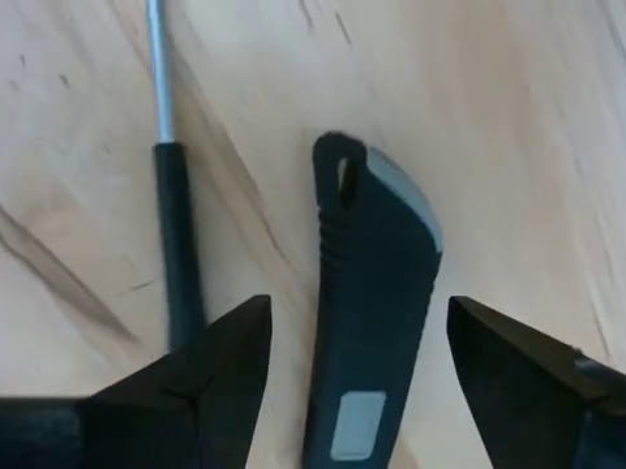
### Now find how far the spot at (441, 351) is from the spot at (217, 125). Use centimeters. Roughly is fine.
11 cm

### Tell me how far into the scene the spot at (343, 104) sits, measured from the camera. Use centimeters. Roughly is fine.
12 cm

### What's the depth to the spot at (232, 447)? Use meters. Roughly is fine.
0.07 m

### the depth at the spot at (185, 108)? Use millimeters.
116 mm

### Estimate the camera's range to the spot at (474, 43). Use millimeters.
122 mm

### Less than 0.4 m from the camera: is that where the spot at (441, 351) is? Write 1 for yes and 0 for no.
1

